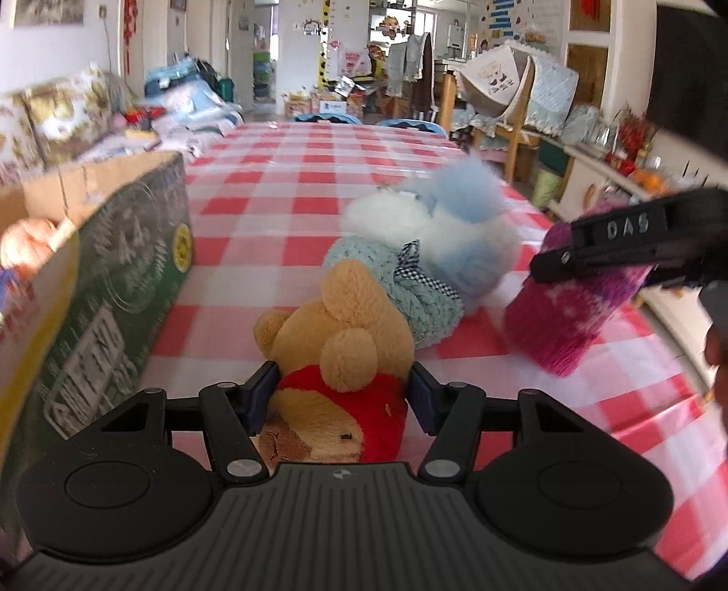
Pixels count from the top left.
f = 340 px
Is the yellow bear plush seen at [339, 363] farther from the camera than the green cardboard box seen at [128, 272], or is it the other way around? the green cardboard box
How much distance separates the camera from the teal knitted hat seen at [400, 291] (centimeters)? 17.7cm
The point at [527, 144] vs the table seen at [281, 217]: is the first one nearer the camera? no
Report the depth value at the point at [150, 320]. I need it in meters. 0.187m
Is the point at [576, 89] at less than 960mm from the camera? no
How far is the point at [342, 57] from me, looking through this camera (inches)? 130.8in
